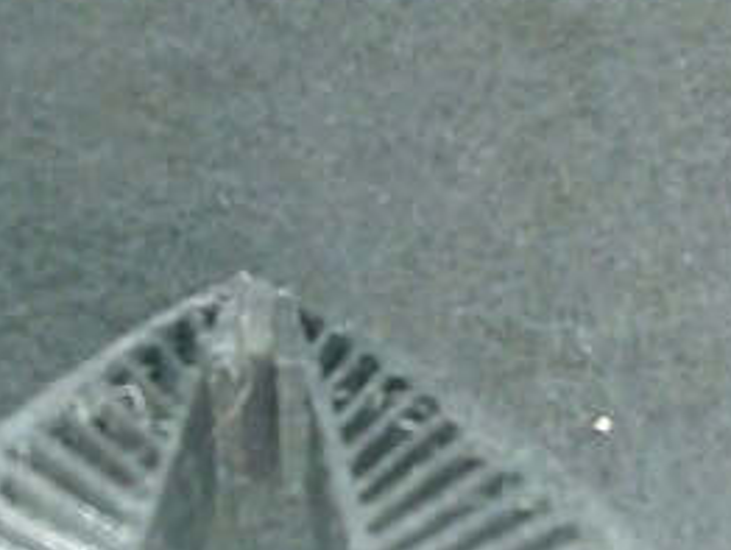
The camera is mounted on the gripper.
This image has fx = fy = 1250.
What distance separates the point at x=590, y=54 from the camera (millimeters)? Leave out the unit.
181
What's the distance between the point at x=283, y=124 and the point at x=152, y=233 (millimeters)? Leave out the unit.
24
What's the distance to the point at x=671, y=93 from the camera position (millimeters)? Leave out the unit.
181
